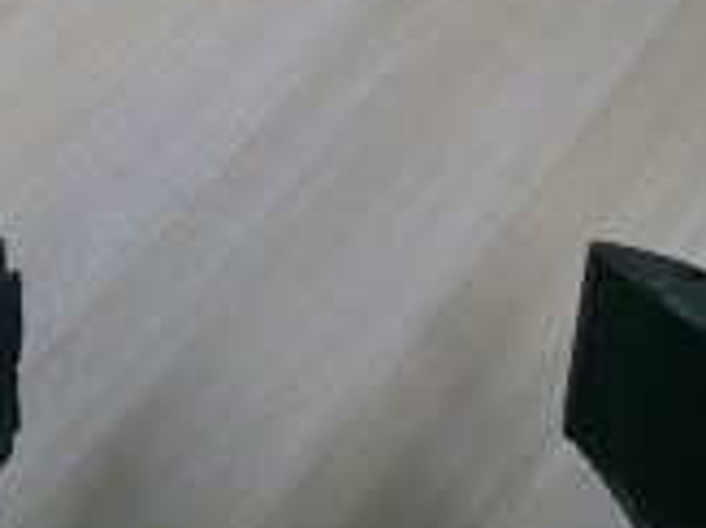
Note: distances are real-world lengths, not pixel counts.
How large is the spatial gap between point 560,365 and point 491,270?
1.7 cm

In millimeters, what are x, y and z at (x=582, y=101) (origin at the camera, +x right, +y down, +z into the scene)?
(36, -26, 155)

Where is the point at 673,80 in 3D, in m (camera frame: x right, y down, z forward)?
(0.050, -0.030, 0.159)

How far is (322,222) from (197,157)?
22mm

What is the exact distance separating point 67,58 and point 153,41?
0.047 ft

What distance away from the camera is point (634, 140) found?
0.503 feet

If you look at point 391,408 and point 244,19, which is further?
point 244,19

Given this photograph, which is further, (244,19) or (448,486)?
(244,19)

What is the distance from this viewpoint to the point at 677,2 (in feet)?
0.54

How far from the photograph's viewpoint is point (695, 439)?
8.5 centimetres

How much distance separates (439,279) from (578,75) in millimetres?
43

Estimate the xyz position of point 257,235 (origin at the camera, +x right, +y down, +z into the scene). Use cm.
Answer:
(-1.5, -0.4, 14.0)

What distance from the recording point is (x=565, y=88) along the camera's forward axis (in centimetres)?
15.6

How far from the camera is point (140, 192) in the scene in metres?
0.14

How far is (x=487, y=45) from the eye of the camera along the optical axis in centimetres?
15.7

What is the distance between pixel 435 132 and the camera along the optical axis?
15.0 cm

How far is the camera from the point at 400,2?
15.9 cm

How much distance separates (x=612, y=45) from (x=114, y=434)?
101 millimetres

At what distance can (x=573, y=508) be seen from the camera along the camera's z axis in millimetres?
131

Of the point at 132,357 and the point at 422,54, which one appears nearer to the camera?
the point at 132,357

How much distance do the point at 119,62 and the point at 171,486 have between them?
0.224ft
